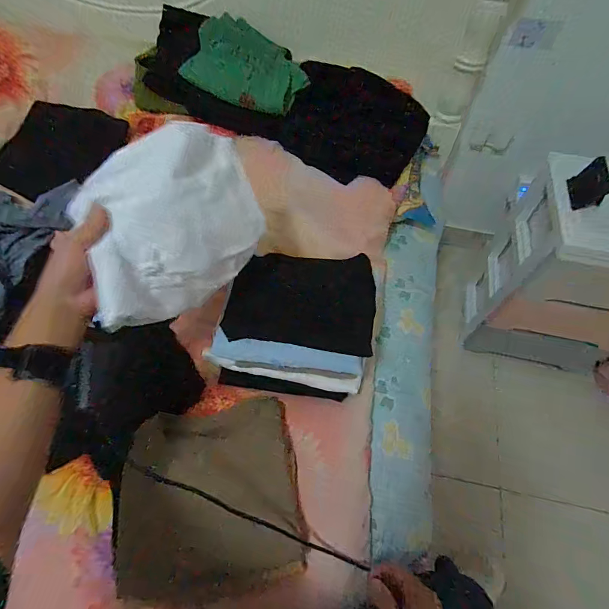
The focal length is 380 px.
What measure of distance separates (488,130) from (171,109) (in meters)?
0.85

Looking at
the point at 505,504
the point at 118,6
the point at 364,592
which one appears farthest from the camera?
the point at 505,504

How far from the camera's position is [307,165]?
0.79 meters

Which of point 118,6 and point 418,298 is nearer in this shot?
point 418,298

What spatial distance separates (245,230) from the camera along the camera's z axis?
0.53 meters

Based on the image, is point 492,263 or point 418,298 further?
point 492,263

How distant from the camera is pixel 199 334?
2.278 ft

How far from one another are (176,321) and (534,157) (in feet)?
3.35

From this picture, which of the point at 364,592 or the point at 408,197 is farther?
the point at 408,197

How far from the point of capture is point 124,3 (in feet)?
2.91

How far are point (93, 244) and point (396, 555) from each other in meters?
0.58

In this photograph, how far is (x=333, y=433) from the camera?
59.9cm

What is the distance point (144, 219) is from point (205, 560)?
446mm

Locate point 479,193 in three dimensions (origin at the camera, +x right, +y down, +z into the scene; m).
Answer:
(0.533, -0.337, 1.150)

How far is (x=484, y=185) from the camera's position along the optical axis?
3.724 ft

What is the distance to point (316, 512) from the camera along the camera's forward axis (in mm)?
533

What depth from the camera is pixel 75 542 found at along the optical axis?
0.51m

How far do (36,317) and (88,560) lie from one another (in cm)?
35.5

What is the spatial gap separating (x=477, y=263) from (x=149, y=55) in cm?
106.4

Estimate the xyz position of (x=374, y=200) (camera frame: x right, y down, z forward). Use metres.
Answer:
(0.137, -0.203, 0.738)

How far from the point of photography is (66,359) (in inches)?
14.75

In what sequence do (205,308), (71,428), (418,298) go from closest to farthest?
(71,428)
(205,308)
(418,298)

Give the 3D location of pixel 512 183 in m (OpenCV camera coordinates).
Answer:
(0.594, -0.346, 1.080)
